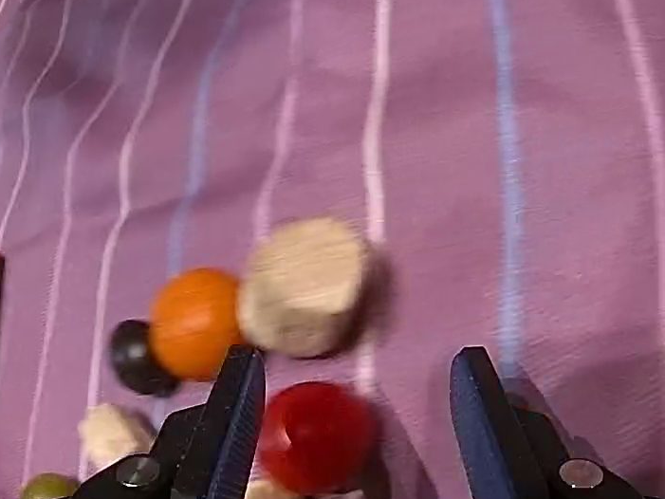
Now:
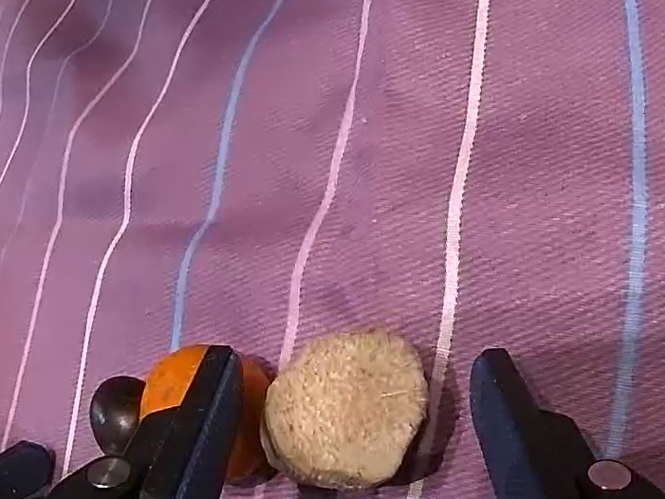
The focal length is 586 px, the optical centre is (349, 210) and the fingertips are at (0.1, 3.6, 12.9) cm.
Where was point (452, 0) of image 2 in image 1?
out of view
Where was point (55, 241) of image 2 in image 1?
[65, 242]
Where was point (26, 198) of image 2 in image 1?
[34, 215]
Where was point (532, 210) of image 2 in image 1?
[433, 133]
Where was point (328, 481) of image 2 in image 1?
[296, 341]
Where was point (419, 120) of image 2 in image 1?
[341, 86]
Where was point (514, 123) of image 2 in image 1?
[414, 74]
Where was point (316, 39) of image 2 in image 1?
[260, 44]
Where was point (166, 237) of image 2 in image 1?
[156, 214]
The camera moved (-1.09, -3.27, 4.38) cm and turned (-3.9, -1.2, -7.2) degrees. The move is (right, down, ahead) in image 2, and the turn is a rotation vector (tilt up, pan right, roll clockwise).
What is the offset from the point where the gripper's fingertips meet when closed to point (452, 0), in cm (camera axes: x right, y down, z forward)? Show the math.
Same point in image 1: out of view, so can't triangulate
Depth ~ 16.7 cm
Right of the camera ~ 3.1 cm
Down from the camera ~ -6.4 cm
From the fingertips = (right, down, depth) - fingertips = (3.1, -6.4, 16.7) - (0.1, 3.6, 12.9) = (3.0, -10.0, 3.8) cm
Between the fingers? no
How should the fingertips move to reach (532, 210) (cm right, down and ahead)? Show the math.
Same point in image 1: (433, 133)
Lens distortion: small
Without the rotation = (433, 133) rotated by (3.9, 1.2, 7.2) degrees = (458, 104)
Parallax in y = 104 - 210 = -106 px
Pixels from centre = 104 - 210 = -106 px
Depth = (focal length * move down - pixels from centre * move ahead) / parallax = (586 * (-3.27) - (-106) * 4.38) / (-106) = (-1916.22 - (-464.28)) / (-106) = -1451.94 / (-106) = 13.7 cm
Right of the camera ~ 4.5 cm
Down from the camera ~ 0.0 cm
From the fingertips = (right, down, depth) - fingertips = (4.5, 0.0, 13.7) - (0.1, 3.6, 12.9) = (4.4, -3.6, 0.8) cm
Between the fingers? no
